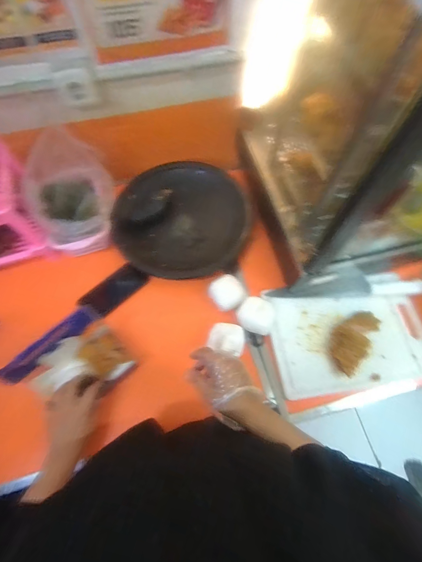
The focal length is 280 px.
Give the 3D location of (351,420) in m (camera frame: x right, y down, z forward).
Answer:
(0.634, 0.628, 1.247)

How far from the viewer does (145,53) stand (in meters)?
0.599

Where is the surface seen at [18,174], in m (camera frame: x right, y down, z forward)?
(-0.406, -0.224, 0.583)

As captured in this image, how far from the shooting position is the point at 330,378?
1.881 ft

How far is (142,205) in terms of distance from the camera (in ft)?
2.288

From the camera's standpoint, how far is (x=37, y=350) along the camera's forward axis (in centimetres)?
45.9

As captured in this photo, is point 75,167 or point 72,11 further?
point 75,167

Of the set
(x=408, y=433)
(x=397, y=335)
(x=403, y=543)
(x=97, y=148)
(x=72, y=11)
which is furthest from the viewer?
(x=408, y=433)

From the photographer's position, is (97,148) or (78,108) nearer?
(78,108)

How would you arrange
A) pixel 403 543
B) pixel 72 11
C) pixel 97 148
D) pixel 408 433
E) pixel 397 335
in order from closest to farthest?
pixel 403 543
pixel 72 11
pixel 397 335
pixel 97 148
pixel 408 433

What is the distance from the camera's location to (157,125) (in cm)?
77.3

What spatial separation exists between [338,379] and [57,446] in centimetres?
53.5

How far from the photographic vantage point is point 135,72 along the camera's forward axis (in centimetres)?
63.2

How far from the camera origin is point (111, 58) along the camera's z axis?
582 mm

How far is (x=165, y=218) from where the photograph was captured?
2.310 ft

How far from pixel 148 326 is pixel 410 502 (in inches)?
19.85

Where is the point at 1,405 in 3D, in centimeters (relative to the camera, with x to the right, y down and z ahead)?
(-45.6, 27.2, 60.2)

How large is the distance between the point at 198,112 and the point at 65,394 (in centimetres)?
78.4

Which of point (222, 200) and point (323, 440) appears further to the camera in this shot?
point (323, 440)

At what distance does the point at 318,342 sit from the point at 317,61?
1.655ft

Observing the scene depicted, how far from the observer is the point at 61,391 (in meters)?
0.486

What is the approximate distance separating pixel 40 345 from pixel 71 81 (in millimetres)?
546

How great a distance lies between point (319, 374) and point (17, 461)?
69.3 cm
